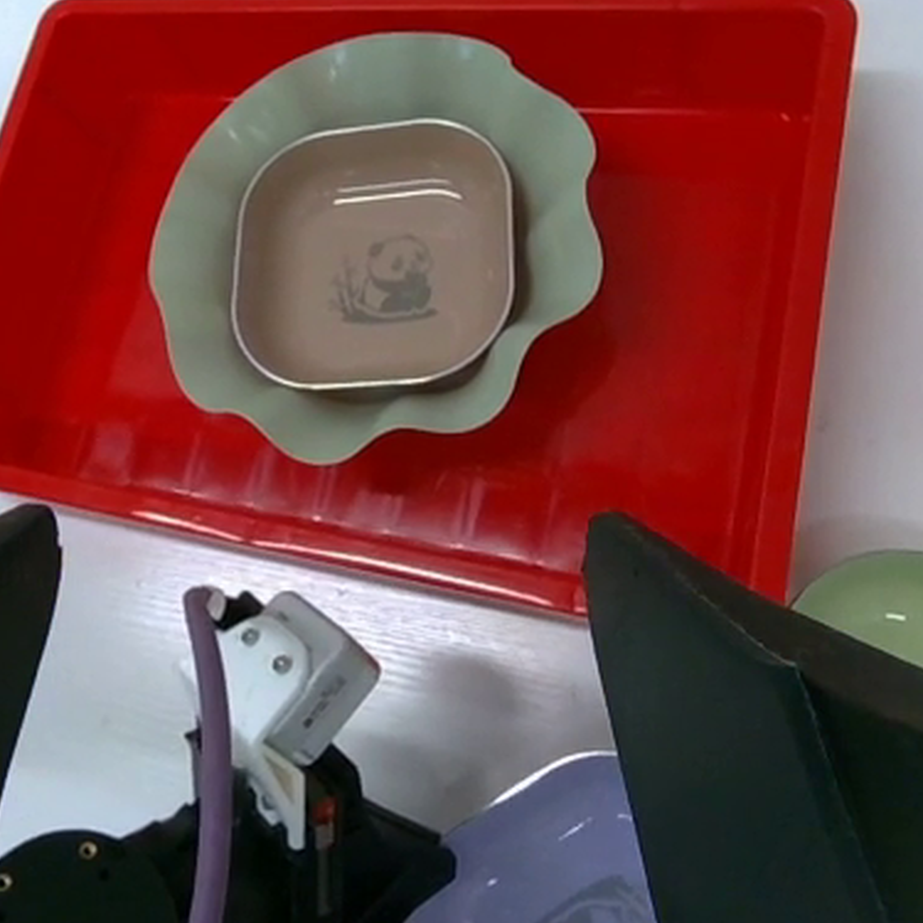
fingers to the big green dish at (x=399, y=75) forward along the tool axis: 37.1 cm
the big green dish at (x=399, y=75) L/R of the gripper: Right
